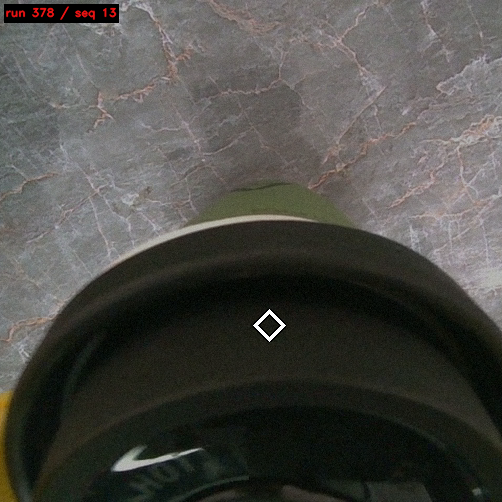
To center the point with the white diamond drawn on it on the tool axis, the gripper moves 0 centimetres left and 4 centimetres up.
